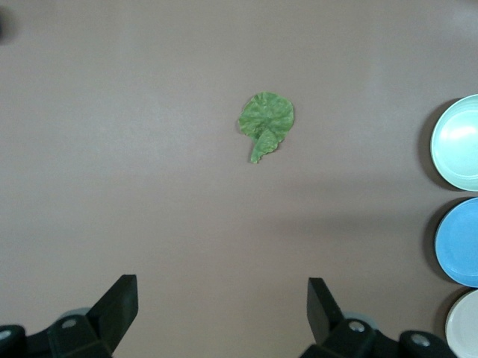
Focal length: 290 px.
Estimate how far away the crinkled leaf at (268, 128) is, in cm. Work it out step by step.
Real size ≈ 10.1 cm
Edges: (245, 108), (281, 140)
Apparent size = √((281 − 245)² + (140 − 108)²) = 48 px
Depth = focal length × real size / apparent size = 290 × 10.1 / 48 = 61.0 cm
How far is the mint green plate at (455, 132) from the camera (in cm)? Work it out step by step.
Real size ≈ 16.9 cm
Edges: (454, 104), (454, 185)
Apparent size = 185 − 104 = 81 px
Depth = focal length × real size / apparent size = 290 × 16.9 / 81 = 60.5 cm
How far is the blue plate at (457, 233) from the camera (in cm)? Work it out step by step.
Real size ≈ 16.6 cm
Edges: (456, 206), (456, 281)
Apparent size = 281 − 206 = 75 px
Depth = focal length × real size / apparent size = 290 × 16.6 / 75 = 64.2 cm
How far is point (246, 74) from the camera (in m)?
0.60
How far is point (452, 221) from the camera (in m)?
0.62
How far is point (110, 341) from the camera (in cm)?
12.1
